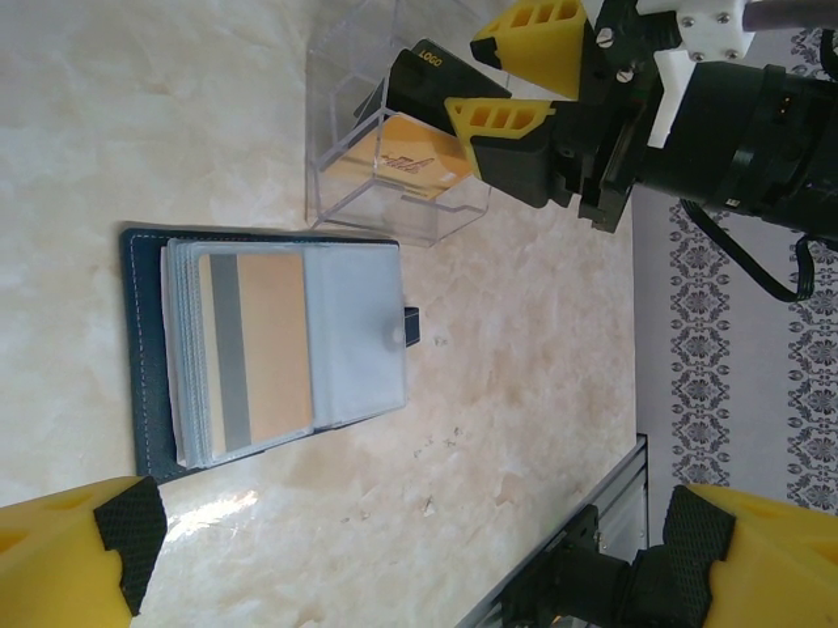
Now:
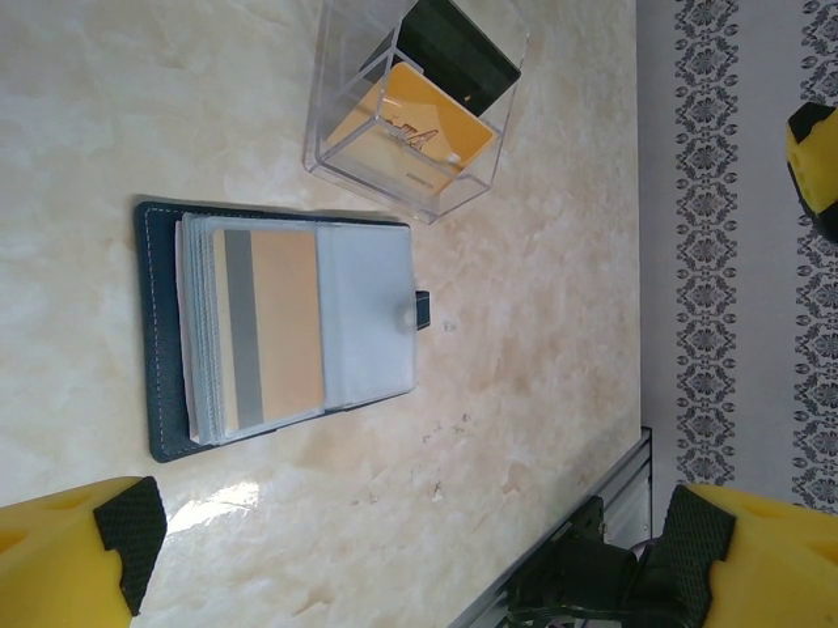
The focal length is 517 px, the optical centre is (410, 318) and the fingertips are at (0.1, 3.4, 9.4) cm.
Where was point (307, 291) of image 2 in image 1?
[294, 311]
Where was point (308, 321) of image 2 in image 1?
[295, 341]
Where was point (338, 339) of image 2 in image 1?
[326, 358]
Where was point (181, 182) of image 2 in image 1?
[167, 207]
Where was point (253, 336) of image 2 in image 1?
[240, 360]
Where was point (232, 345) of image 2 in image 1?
[219, 369]
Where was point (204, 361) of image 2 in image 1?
[191, 386]
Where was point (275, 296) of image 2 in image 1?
[262, 318]
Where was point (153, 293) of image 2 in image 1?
[139, 319]
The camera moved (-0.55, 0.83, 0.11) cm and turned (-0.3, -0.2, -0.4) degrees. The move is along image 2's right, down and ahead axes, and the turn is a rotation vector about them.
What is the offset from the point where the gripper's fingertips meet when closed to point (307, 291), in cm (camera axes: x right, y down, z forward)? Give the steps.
Match in image 1: (294, 311)
Lens distortion: small, but the shift is too small to rely on once the turn is undone
Depth ~ 24.8 cm
Right of the camera = (x - centre x) * depth / focal length = (307 - 410) * 24.8 / 517 = -4.9 cm
Down from the camera = (y - centre y) * depth / focal length = (291 - 318) * 24.8 / 517 = -1.3 cm
Offset = (right, down, depth) - fingertips = (-4.9, -1.3, 24.8) - (0.1, 3.4, 9.4) = (-5.0, -4.7, 15.4) cm
Between the fingers? no
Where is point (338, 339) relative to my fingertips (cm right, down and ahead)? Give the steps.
Match in image 1: (326, 358)
Lens distortion: small
With the camera's turn undone = (326, 358) rotated by (0.3, 0.2, 0.4) degrees = (328, 355)
Parallax in y = 355 - 339 = 16 px
Pixels from centre = 355 - 318 = 37 px
Depth = (focal length * move down - pixels from centre * move ahead) / parallax = (517 * 0.83 - 37 * 0.11) / 16 = (429.11 - 4.07) / 16 = 425.04 / 16 = 26.6 cm
Right of the camera = (x - centre x) * depth / focal length = (338 - 410) * 26.6 / 517 = -3.7 cm
Down from the camera = (y - centre y) * depth / focal length = (339 - 318) * 26.6 / 517 = 1.1 cm
Offset = (right, down, depth) - fingertips = (-3.7, 1.1, 26.6) - (0.1, 3.4, 9.4) = (-3.8, -2.3, 17.2) cm
Between the fingers? no
